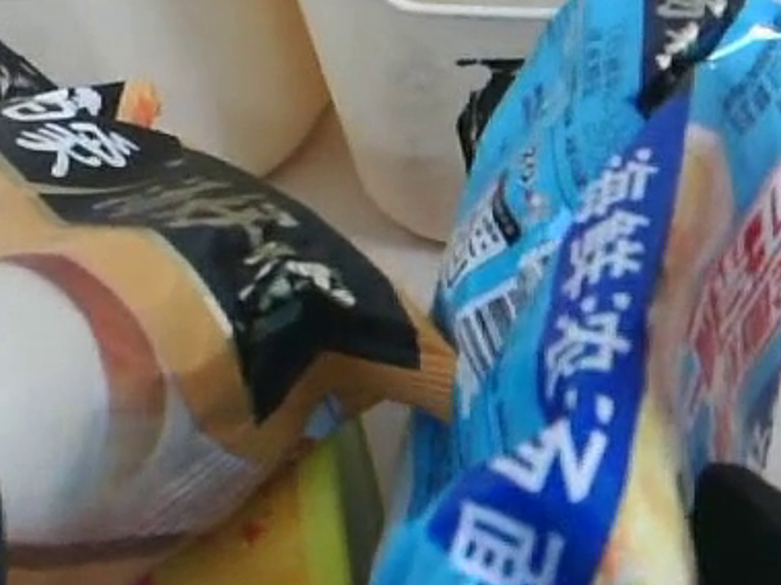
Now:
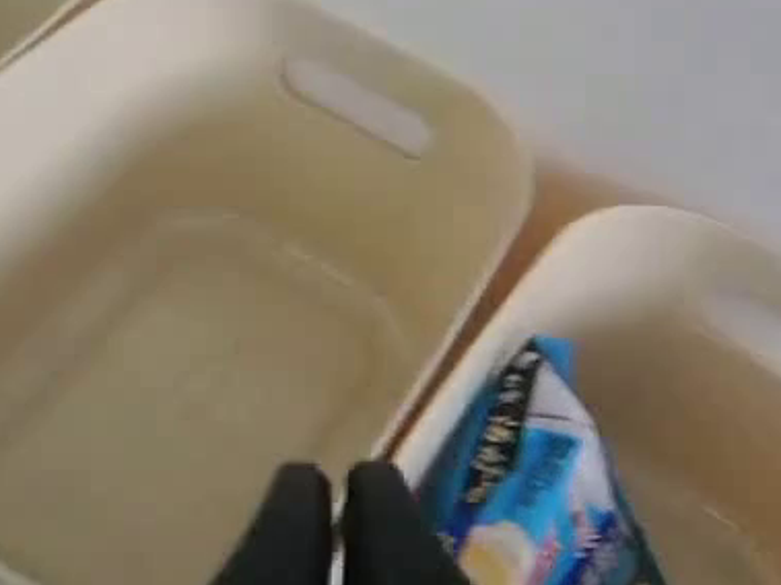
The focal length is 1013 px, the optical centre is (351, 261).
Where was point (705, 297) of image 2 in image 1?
out of view
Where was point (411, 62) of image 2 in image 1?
out of view
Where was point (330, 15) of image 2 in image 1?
out of view
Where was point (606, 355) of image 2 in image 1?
out of view
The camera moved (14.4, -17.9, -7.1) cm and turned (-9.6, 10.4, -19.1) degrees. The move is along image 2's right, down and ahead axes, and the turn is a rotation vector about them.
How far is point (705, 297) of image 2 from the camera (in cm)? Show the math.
Same point in image 1: out of view, so can't triangulate
Depth ~ 39.9 cm
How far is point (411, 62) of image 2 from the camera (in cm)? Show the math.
Same point in image 1: out of view, so can't triangulate
Depth ~ 40.7 cm
